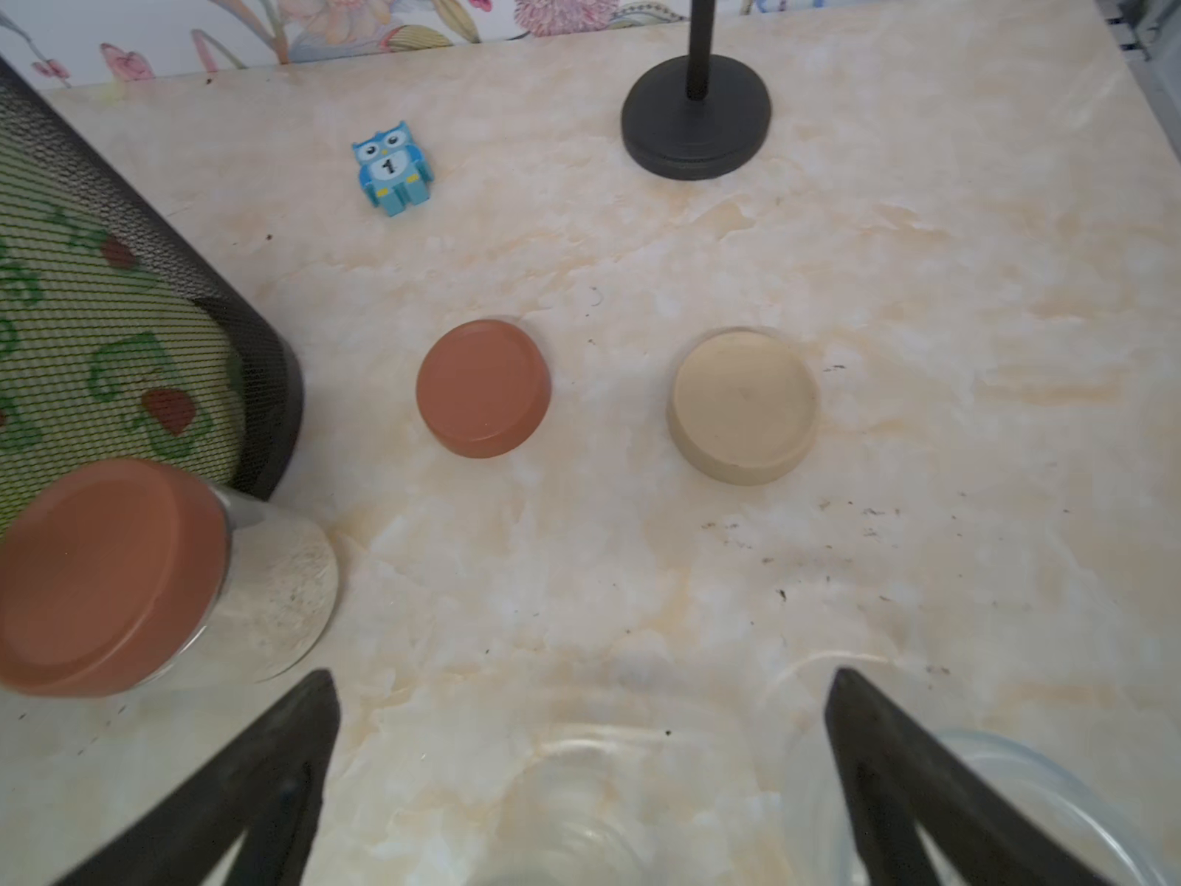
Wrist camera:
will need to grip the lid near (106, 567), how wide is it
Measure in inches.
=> 3.3 inches
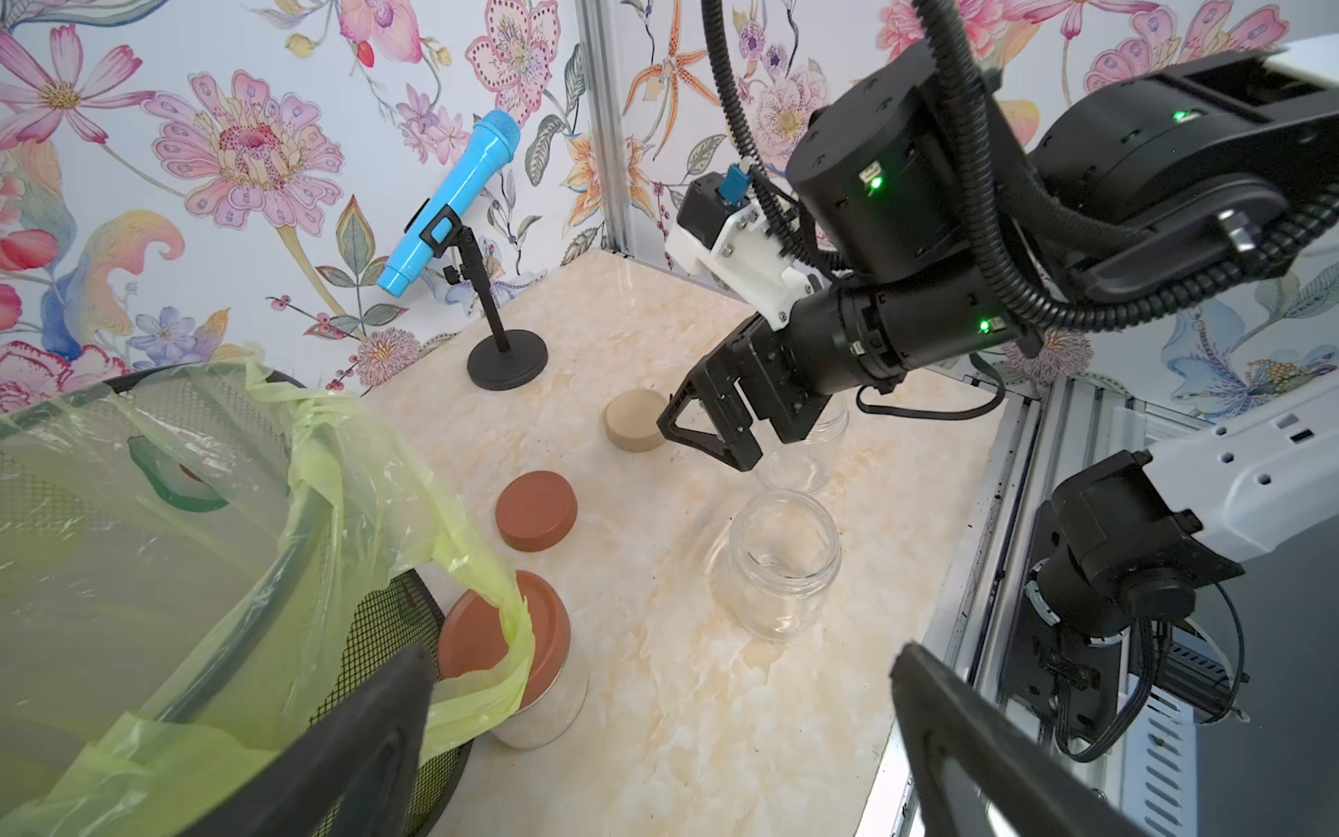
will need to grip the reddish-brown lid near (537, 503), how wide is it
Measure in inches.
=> 3.2 inches
